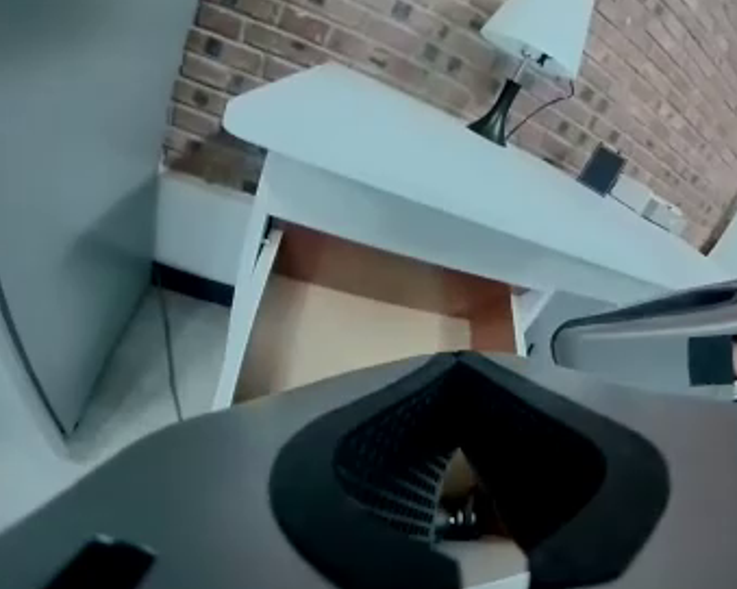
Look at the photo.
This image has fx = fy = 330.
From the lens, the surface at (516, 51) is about 473 mm away.
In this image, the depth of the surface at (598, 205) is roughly 517 mm.
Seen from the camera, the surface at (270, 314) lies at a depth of 379 mm.
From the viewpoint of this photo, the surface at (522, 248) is 289 mm away.
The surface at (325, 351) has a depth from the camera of 386 mm.
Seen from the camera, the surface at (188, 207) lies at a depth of 774 mm.
